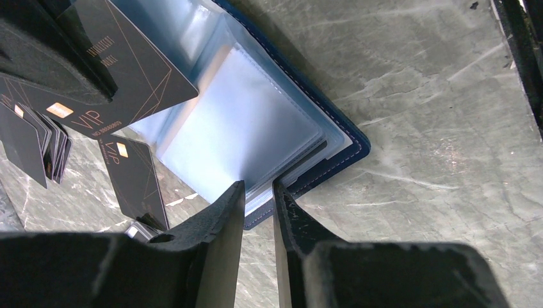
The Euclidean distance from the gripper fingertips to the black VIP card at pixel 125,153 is 11.7 cm.
